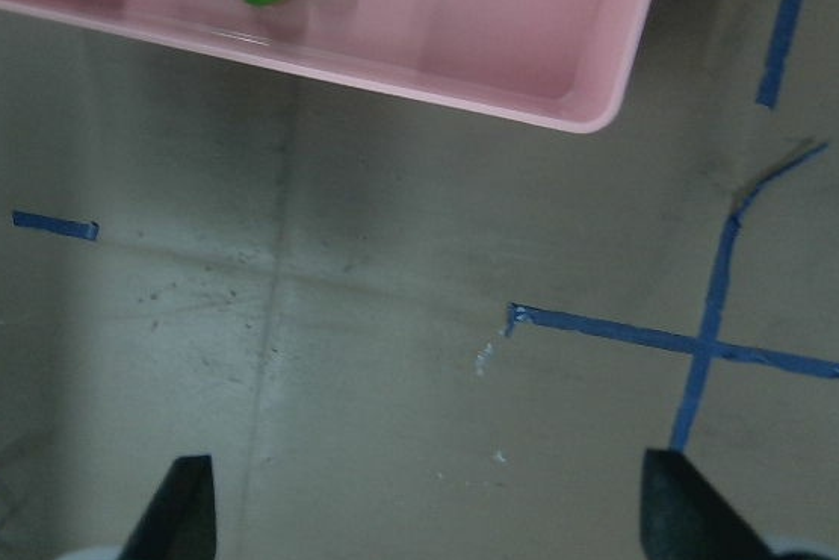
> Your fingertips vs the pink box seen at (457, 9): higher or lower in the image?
Lower.
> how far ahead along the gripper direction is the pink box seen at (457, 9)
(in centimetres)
Around 23.9 centimetres.
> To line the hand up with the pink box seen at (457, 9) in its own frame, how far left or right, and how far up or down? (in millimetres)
34 millimetres right / 150 millimetres up.
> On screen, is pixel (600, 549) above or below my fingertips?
Below.
